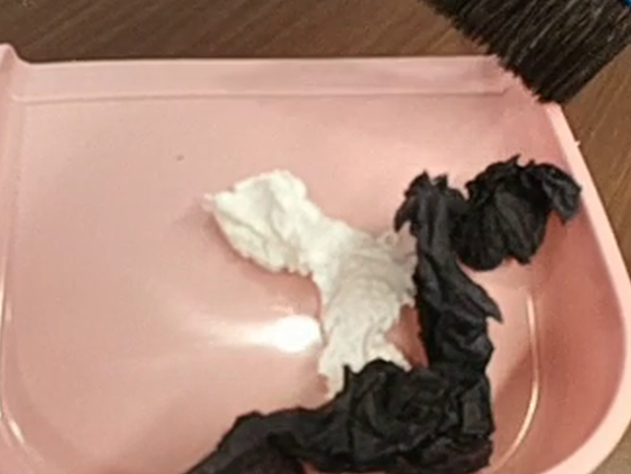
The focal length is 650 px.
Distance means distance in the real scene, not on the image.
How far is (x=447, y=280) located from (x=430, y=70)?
0.069 m

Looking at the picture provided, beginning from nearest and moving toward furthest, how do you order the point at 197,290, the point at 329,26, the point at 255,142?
the point at 197,290 < the point at 255,142 < the point at 329,26

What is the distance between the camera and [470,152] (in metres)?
0.162

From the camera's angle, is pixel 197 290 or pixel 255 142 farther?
pixel 255 142

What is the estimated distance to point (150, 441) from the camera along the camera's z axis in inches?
4.78

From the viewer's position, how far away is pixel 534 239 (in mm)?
136

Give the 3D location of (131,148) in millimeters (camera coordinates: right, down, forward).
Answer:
(-45, -22, 157)

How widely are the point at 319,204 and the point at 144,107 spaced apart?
0.054 metres

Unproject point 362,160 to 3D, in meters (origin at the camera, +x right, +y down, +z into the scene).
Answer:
(0.011, -0.019, 0.160)

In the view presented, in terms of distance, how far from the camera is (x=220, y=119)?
0.164 metres

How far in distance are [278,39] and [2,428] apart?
0.325 m

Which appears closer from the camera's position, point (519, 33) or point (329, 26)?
point (519, 33)

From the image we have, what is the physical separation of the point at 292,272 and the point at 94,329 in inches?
1.74

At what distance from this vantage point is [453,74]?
171mm

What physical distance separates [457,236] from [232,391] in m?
0.058

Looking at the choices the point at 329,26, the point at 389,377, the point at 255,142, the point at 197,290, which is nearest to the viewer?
the point at 389,377

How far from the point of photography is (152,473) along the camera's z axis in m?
0.119

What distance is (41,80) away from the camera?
0.163 meters

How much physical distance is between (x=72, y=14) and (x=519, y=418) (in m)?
0.403

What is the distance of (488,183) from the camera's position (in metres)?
0.141

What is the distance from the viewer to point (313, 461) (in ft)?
0.357

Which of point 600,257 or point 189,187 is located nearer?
point 600,257

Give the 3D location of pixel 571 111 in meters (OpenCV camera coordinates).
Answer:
(0.155, -0.077, 0.373)
